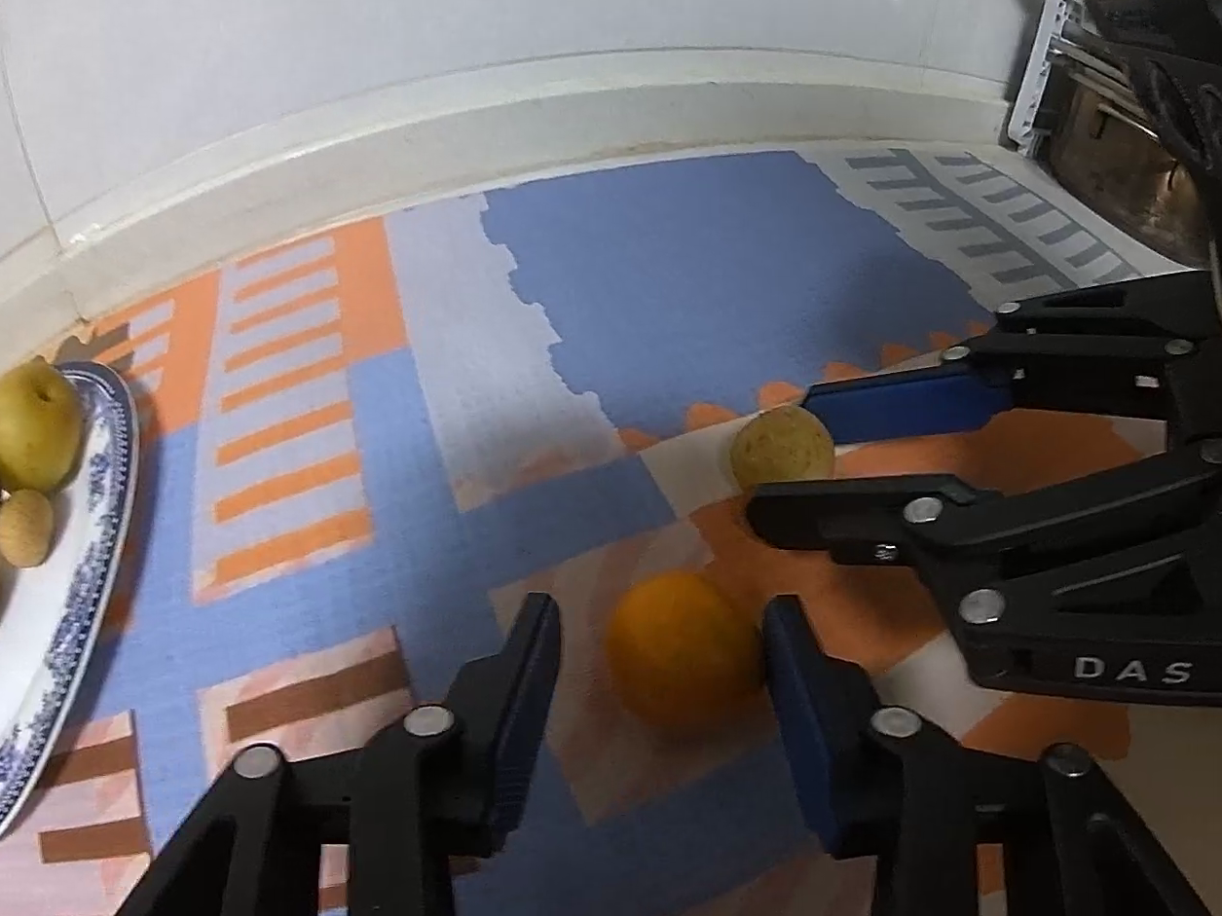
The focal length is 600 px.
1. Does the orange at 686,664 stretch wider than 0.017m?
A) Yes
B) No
A
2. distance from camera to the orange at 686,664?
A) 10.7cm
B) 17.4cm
A
